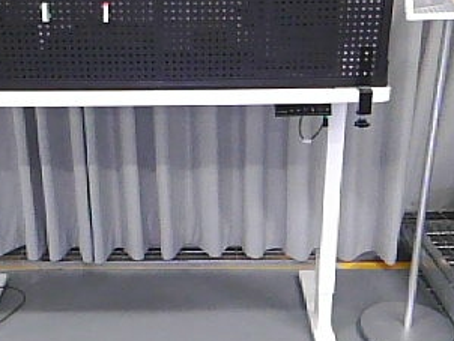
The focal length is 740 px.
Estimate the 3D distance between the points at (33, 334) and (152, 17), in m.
1.094
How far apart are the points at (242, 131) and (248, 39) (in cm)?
83.2
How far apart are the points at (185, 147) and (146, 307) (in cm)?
54.6
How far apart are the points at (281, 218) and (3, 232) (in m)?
0.981
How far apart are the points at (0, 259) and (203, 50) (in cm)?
138.9
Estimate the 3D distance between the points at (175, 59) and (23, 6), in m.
0.336
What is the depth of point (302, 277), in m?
2.495
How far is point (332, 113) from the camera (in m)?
1.899
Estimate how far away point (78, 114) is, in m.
2.389
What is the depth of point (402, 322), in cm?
218.2
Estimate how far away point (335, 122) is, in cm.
191.9
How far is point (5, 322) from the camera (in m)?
2.328
